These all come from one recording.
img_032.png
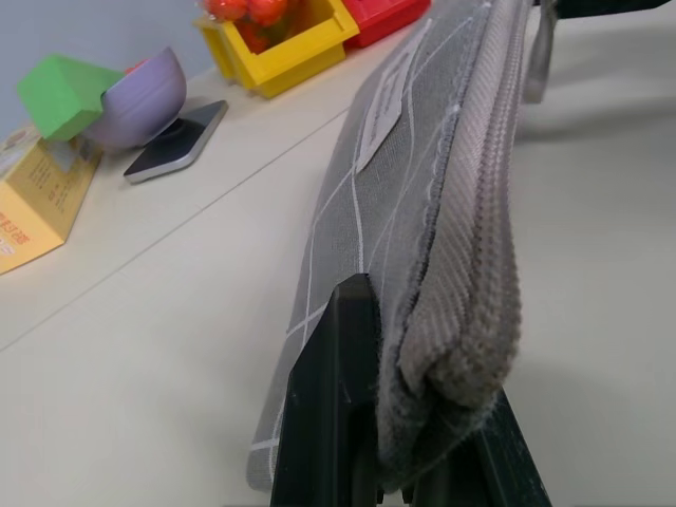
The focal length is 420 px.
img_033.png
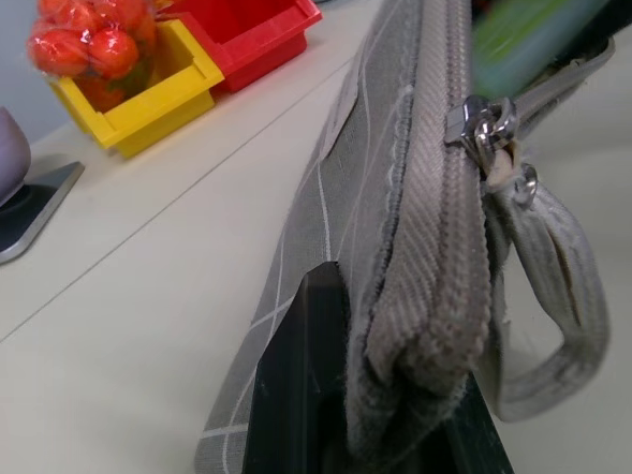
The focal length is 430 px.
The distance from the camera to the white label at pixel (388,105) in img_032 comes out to 13 centimetres.
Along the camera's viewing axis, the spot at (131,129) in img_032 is 41 centimetres out.
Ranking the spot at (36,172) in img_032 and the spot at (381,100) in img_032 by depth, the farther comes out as the spot at (36,172) in img_032.
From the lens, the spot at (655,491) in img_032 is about 9 centimetres away.
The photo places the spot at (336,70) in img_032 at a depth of 44 centimetres.
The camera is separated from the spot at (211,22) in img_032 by 43 centimetres.
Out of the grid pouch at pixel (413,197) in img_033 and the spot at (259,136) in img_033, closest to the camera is the grid pouch at pixel (413,197) in img_033.
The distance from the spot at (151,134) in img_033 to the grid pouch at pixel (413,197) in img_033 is 37 centimetres.
